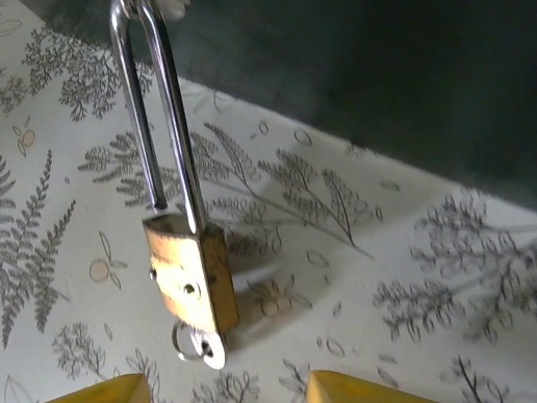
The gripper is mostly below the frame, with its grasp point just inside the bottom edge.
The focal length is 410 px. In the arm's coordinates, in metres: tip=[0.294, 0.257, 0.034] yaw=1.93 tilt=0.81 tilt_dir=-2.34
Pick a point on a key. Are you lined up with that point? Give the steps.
Key: at (211, 350)
Spot straight below the gripper: (258, 386)
Offset right in the image: about -0.012 m
Offset up in the image: about 0.010 m
Image right, in the arm's axes = (cos(yaw), sin(yaw)) = (cos(1.93), sin(1.93)) = (-0.352, 0.936)
Image up, in the arm's axes = (-sin(yaw), cos(yaw)) = (-0.936, -0.352)
Move = offset right * image right + offset up * image up = -0.012 * (-0.352, 0.936) + 0.010 * (-0.936, -0.352) = (-0.005, -0.015) m
Target = tip + move = (0.294, 0.257) + (-0.005, -0.015) = (0.289, 0.242) m
Distance to move = sqrt((-0.005)^2 + (-0.015)^2) = 0.016 m
Lined up (within 0.02 m)? 0.016 < 0.02, so yes
